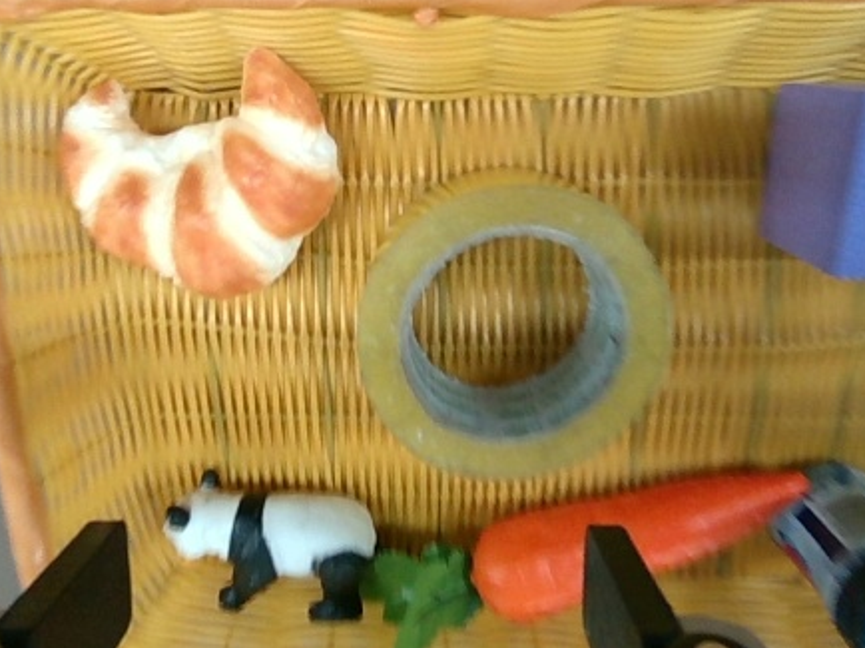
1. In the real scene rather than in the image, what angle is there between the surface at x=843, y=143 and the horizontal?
85°
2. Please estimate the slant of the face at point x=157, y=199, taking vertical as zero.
69°
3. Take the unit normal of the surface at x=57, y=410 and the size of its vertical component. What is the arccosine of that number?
70°
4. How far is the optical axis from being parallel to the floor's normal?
17°
